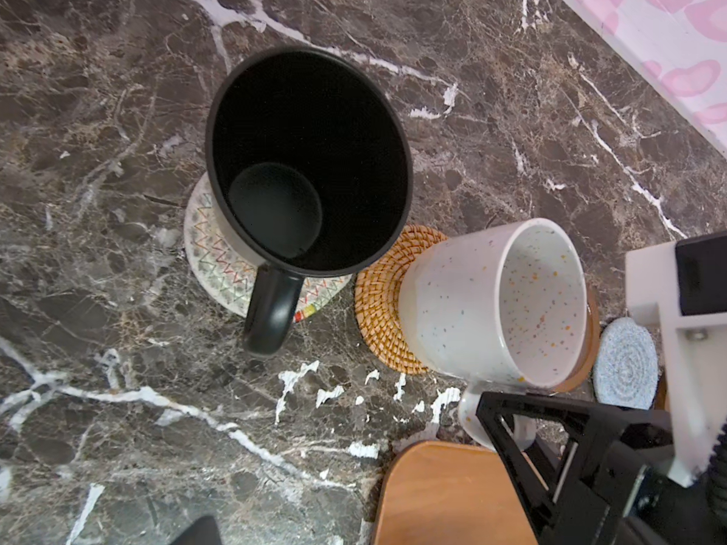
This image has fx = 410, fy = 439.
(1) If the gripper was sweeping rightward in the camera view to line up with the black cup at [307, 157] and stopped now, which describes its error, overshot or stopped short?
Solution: Overshot
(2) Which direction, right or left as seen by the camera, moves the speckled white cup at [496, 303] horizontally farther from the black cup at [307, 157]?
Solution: Right
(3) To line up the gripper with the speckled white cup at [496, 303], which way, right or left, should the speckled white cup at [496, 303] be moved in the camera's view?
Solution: Left
